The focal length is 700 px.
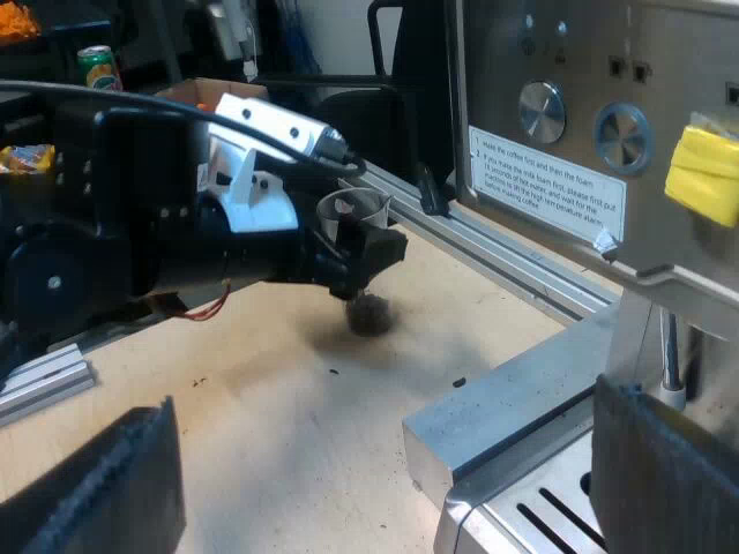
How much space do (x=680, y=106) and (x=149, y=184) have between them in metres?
0.262

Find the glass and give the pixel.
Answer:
(352, 211)

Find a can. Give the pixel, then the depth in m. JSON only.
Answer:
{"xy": [99, 65], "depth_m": 1.117}

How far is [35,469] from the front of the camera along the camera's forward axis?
500 mm

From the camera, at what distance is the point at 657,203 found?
0.196 m

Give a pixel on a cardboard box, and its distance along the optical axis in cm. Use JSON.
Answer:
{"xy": [196, 90], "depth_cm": 114.9}

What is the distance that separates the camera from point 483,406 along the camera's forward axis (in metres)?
0.426

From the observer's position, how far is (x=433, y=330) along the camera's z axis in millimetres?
573

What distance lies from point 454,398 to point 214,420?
0.189 metres

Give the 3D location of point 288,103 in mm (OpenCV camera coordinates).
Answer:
(-162, -330, 1250)

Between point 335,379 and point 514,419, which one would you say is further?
point 335,379

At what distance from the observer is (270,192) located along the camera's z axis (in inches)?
17.15

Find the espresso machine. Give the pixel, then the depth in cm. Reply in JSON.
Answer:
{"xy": [577, 69], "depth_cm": 19.9}

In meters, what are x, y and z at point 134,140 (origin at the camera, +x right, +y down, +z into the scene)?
(-0.118, -0.072, 0.342)

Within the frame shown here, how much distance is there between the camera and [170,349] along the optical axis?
0.595 m

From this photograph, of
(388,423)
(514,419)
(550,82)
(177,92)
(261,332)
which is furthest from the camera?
(177,92)

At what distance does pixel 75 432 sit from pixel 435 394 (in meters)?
0.267

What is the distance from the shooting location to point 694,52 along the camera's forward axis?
16.8 centimetres

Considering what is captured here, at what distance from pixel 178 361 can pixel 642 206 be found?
45.6 centimetres

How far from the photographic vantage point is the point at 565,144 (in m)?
0.216

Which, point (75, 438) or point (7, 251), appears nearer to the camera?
point (7, 251)
